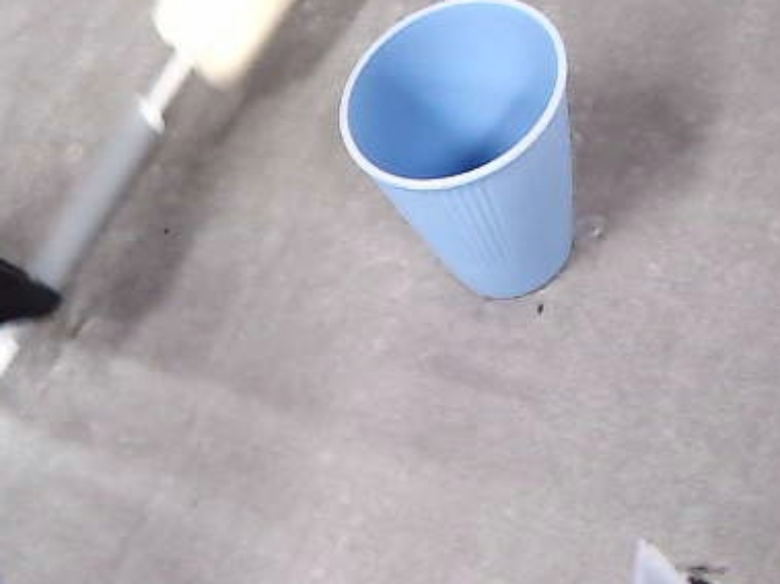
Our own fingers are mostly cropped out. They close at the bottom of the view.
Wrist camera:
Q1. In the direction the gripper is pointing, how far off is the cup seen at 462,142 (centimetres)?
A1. Approximately 29.7 cm.

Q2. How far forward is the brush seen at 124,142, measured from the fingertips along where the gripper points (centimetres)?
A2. Approximately 40.8 cm.

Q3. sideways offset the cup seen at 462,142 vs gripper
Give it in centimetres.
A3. 5.8 cm to the right.

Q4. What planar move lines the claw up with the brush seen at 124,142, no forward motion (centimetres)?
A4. 11.0 cm to the left, then 2.1 cm up.

